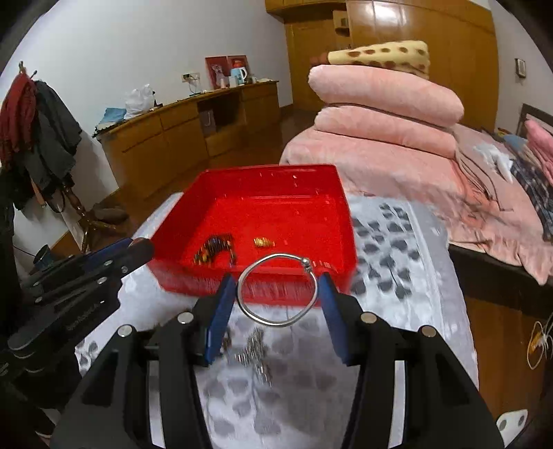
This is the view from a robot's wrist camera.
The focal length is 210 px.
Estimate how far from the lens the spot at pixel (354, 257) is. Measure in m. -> 0.189
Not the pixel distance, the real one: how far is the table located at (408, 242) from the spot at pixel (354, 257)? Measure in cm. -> 15.2
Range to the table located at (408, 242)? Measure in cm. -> 27.6
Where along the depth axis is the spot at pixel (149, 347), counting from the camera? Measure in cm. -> 6.1
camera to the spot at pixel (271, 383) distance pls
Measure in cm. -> 16.3
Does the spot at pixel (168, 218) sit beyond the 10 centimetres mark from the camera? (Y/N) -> Y
